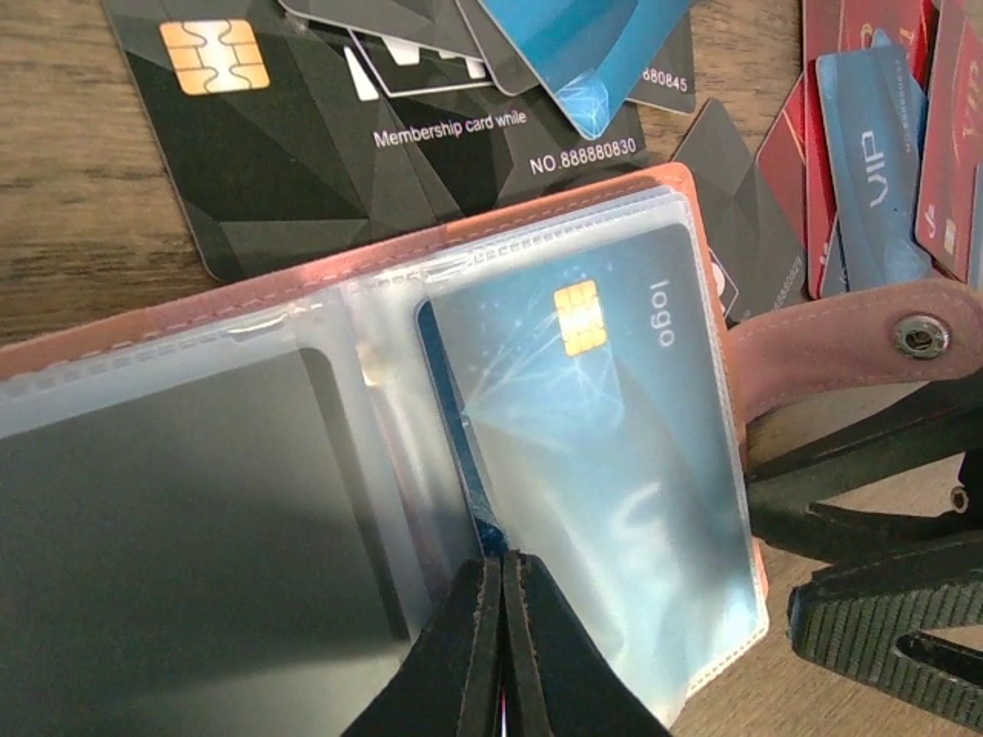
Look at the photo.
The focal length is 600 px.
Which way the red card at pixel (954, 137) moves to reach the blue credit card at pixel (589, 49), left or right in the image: left.
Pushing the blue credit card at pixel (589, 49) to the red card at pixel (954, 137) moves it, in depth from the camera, farther
